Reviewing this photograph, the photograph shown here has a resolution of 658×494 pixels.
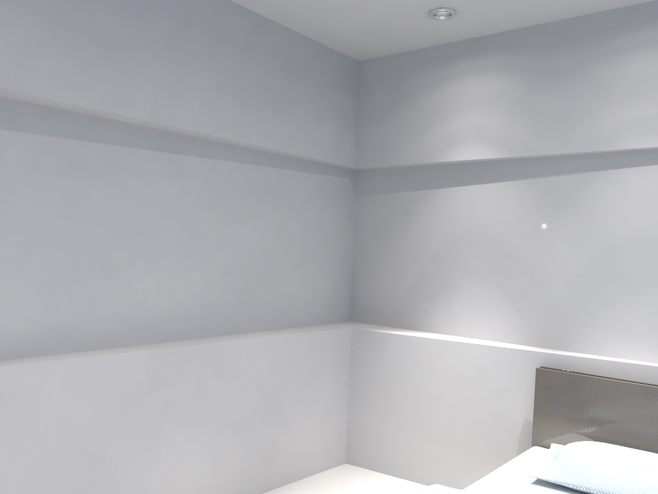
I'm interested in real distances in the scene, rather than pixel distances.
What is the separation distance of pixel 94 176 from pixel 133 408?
1108 mm

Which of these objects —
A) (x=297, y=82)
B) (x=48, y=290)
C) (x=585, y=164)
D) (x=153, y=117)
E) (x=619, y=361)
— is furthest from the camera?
(x=297, y=82)

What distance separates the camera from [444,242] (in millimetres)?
3797

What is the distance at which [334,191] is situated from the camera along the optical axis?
4103 millimetres

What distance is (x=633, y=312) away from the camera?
3073mm

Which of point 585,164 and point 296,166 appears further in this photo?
point 296,166

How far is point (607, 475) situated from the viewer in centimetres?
244

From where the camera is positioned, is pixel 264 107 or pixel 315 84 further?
pixel 315 84

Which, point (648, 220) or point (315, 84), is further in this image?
point (315, 84)

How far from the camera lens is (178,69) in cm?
294

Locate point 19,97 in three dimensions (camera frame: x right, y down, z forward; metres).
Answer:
(-1.28, -0.62, 2.43)

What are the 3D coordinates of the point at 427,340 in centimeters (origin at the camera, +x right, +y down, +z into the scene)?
(60, 57, 361)

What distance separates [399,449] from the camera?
3.70 meters

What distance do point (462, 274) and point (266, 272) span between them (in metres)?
1.23

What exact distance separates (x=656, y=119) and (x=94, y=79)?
2.72m

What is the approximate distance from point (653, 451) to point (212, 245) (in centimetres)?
245

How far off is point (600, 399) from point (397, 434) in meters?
1.27

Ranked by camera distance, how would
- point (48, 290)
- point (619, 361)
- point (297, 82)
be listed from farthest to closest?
point (297, 82) → point (619, 361) → point (48, 290)

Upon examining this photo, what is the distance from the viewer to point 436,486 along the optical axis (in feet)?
7.56

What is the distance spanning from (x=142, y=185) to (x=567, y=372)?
7.83 feet

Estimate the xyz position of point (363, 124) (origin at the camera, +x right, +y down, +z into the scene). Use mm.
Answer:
(241, -856, 4104)

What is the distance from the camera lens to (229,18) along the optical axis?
126 inches

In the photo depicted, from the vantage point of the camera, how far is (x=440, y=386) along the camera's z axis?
3.56 meters
